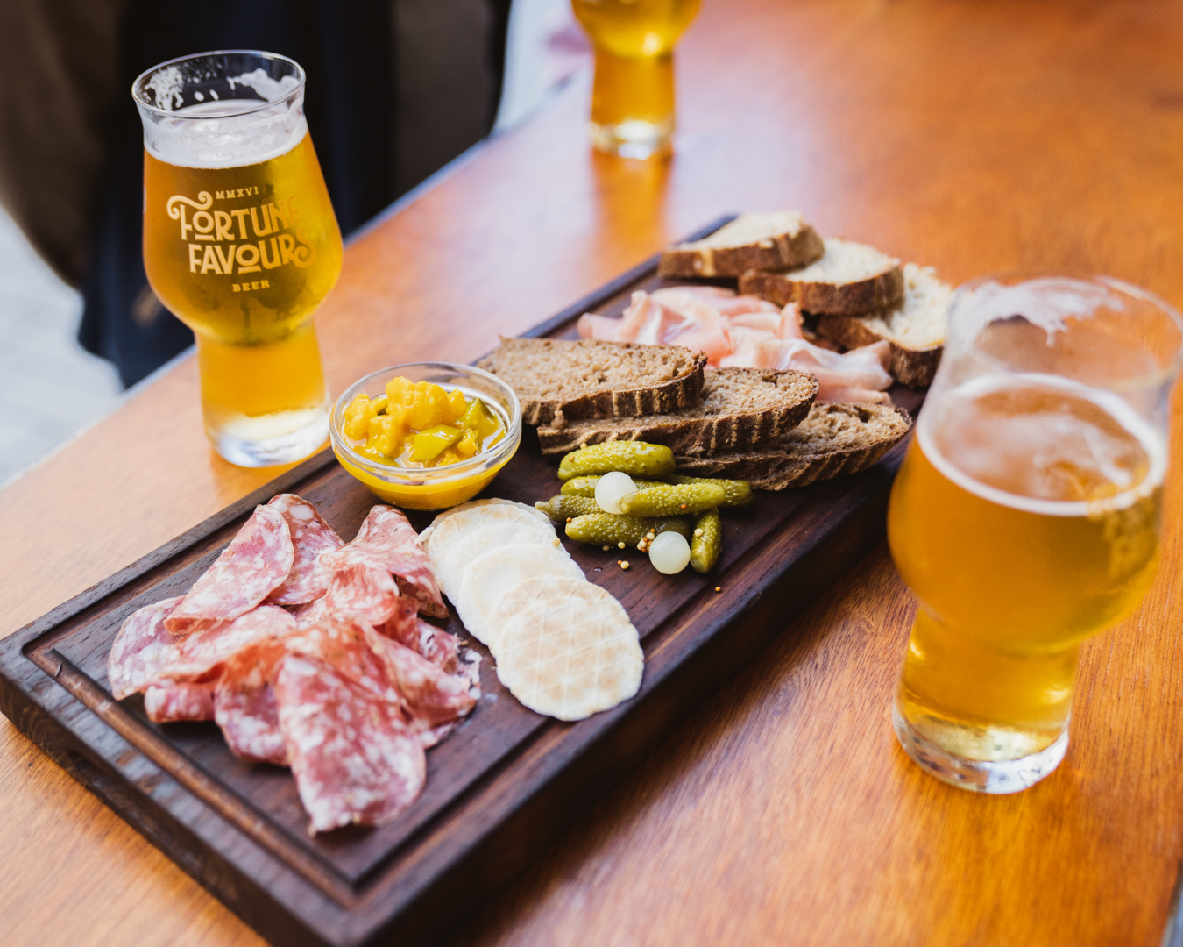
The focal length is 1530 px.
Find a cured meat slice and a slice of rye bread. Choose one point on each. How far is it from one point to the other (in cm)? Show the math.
Cured meat slice: at (344, 747), depth ≈ 46.2 cm
Slice of rye bread: at (709, 418), depth ≈ 56.8 cm
Difference across the image ≈ 15.7 cm
Depth difference = 56.8 - 46.2 = 10.6 cm
Total distance = √(difference across the image² + depth difference²) = √(15.7² + 10.6²) = 18.9 cm
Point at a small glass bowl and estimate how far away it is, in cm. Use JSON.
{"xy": [431, 479], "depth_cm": 54.4}
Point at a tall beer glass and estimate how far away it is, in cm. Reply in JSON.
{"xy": [242, 243], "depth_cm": 55.7}
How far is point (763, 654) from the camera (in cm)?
53.6
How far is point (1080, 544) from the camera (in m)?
0.43
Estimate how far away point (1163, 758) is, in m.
0.49
